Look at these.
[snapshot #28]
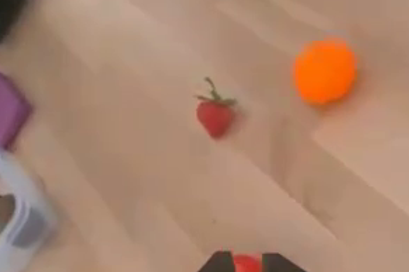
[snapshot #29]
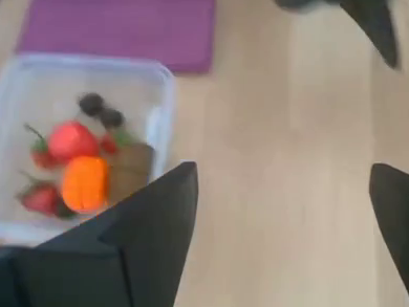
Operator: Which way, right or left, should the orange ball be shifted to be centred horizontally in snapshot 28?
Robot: left
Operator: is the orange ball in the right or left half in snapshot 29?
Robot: left
